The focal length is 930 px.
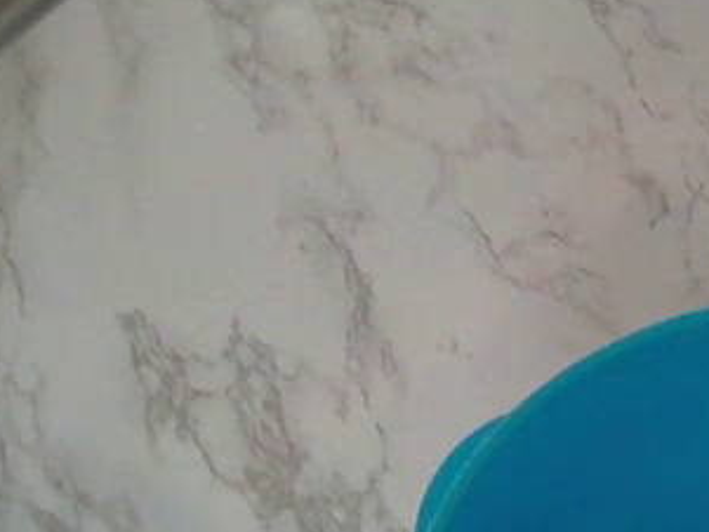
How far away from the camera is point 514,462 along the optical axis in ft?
0.347

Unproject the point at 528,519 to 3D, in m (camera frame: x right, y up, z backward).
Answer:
(0.021, -0.030, -0.111)

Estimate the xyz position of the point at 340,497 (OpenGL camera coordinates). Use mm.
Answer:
(-5, -93, -377)

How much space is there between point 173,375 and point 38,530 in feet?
0.286

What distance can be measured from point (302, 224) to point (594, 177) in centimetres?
12.8

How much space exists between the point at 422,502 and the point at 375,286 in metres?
0.096

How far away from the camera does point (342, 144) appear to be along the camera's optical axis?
419 millimetres

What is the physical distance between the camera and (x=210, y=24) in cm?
45.5

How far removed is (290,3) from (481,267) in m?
0.164

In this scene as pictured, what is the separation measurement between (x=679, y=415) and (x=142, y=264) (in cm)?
34.9

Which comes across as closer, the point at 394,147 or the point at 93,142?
the point at 394,147

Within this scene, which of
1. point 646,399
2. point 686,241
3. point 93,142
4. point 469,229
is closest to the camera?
point 646,399

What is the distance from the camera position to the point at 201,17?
0.458 m

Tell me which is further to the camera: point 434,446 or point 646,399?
point 434,446

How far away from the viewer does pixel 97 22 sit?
1.553 ft

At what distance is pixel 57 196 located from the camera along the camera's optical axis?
1.480ft

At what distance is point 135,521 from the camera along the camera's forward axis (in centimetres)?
39.7

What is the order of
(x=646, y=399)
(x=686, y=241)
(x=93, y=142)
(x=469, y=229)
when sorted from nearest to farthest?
(x=646, y=399), (x=686, y=241), (x=469, y=229), (x=93, y=142)

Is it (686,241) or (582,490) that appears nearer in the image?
(582,490)

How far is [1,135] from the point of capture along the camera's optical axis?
0.470 metres

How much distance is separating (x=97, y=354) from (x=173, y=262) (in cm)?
5.3

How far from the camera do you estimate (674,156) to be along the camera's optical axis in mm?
378

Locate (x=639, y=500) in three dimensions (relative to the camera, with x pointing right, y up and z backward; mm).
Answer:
(35, -29, -114)
